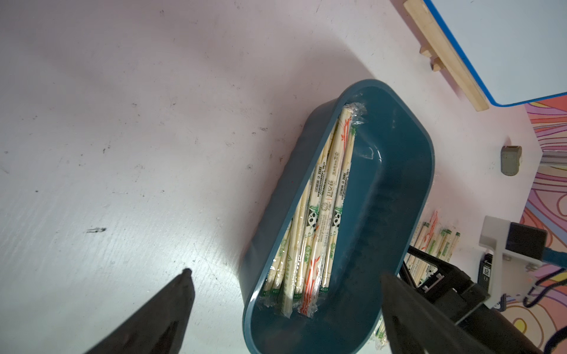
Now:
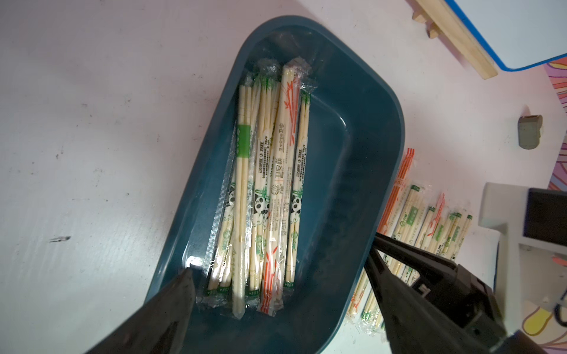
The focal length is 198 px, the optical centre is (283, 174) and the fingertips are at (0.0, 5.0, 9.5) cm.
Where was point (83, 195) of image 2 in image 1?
[124, 189]
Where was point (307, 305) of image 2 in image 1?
[340, 311]
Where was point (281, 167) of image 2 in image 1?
[332, 188]
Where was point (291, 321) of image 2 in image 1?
[327, 322]
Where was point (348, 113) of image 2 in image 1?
[383, 145]
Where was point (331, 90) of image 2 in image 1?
[374, 126]
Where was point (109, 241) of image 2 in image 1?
[141, 236]
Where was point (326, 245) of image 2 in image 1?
[356, 256]
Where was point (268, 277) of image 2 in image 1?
[310, 282]
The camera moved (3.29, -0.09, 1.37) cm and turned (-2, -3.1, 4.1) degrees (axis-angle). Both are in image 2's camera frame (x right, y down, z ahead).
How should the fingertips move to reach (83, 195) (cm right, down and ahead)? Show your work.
Same point in image 1: (124, 189)
Lens distortion: small
Corrected for the turn = (124, 189) rotated by (2, 3.1, -4.1) degrees = (142, 192)
Shift in x = 142 - 83 = 59 px
Pixels from centre = 142 - 283 = -141 px
Depth = (focal length · move right - pixels from centre · move ahead) / shift = (198 · 3.29 - (-141) · 1.37) / 59 = (651.42 - (-193.17)) / 59 = 844.59 / 59 = 14.3 cm
Right of the camera = (x - centre x) · depth / focal length = (83 - 283) · 14.3 / 198 = -14.4 cm
Down from the camera = (y - centre y) · depth / focal length = (195 - 174) · 14.3 / 198 = 1.5 cm
Offset = (right, down, depth) - fingertips = (-14.4, 1.5, 14.3) - (0.0, 5.0, 9.5) = (-14.4, -3.5, 4.8) cm
Is that point where the fingertips would close? no
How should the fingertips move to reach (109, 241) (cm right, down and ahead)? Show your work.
Same point in image 1: (141, 236)
Lens distortion: small
Corrected for the turn = (141, 236) rotated by (2, 3.1, -4.1) degrees = (162, 236)
Shift in x = 162 - 109 = 53 px
Pixels from centre = 162 - 283 = -121 px
Depth = (focal length · move right - pixels from centre · move ahead) / shift = (198 · 3.29 - (-121) · 1.37) / 53 = (651.42 - (-165.77)) / 53 = 817.19 / 53 = 15.4 cm
Right of the camera ≈ -13.6 cm
Down from the camera ≈ 4.9 cm
Offset = (right, down, depth) - fingertips = (-13.6, 4.9, 15.4) - (0.0, 5.0, 9.5) = (-13.6, -0.1, 5.9) cm
Is that point where the fingertips would close? no
